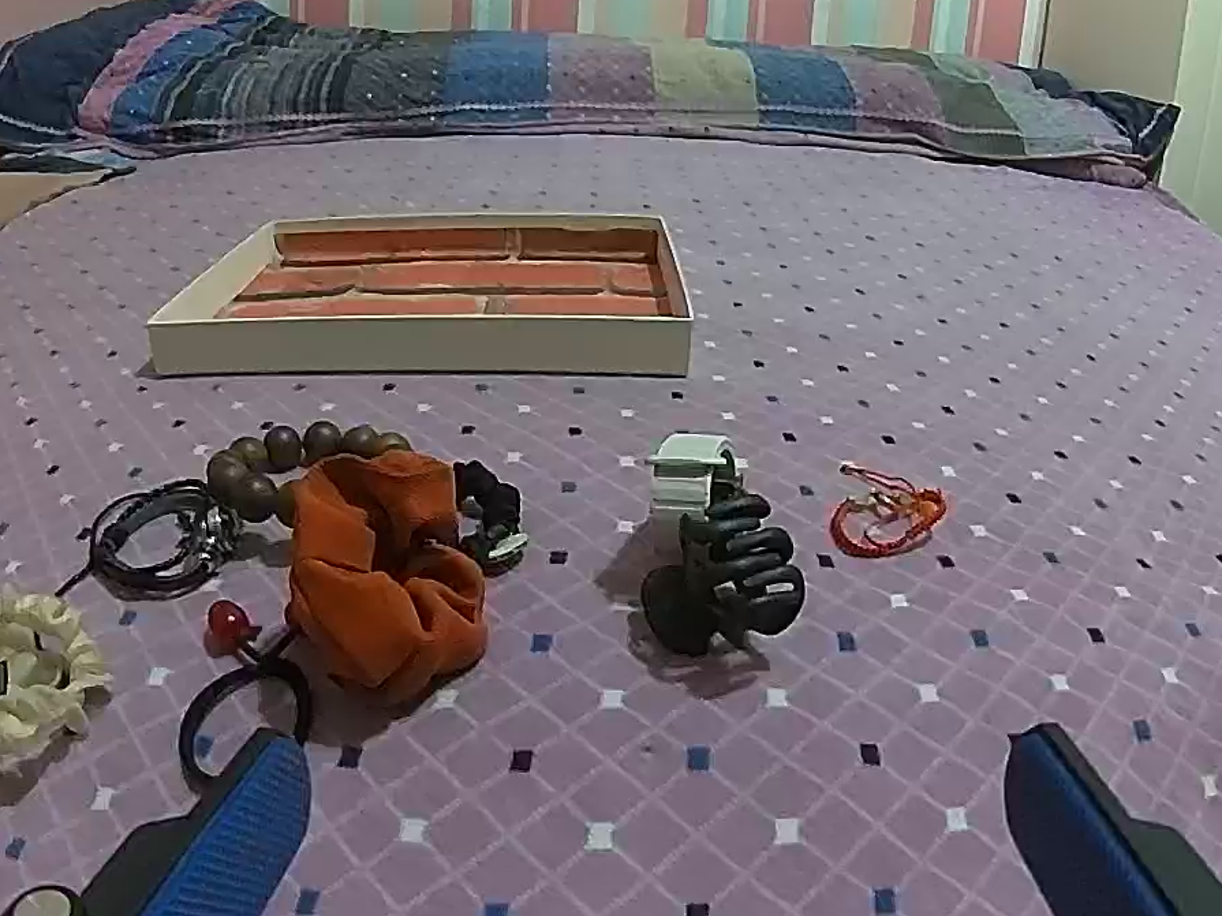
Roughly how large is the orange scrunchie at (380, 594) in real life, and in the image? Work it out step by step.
True span ≈ 7.6 cm
Edge pixels: (379, 458), (392, 702)
Apparent span = √((392 - 379)² + (702 - 458)²) = 244 px
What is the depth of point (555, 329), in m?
0.460
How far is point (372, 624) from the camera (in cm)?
23.2
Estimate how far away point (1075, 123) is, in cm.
132.0
